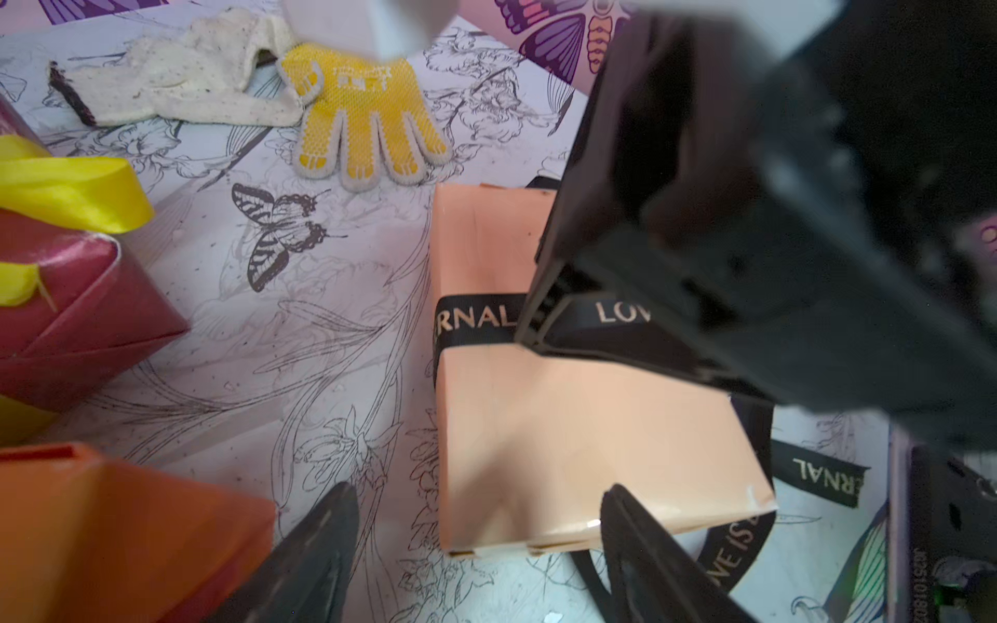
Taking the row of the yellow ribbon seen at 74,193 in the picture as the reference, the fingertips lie below it.
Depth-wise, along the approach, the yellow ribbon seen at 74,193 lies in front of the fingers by 2.6 inches.
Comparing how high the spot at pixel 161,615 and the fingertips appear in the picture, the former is lower.
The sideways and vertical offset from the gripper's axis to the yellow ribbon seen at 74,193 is 5.8 inches to the left and 2.6 inches up.
